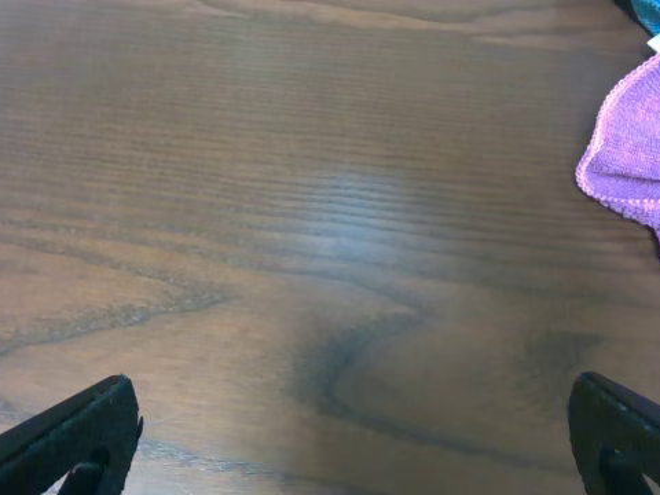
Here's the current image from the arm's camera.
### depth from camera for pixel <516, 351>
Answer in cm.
18.3 cm

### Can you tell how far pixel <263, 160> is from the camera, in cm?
22.6 cm

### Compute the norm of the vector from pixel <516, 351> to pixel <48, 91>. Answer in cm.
27.1 cm

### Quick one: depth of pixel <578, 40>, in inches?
10.5 in

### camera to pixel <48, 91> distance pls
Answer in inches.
9.7 in

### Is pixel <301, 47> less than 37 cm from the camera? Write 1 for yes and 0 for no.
1

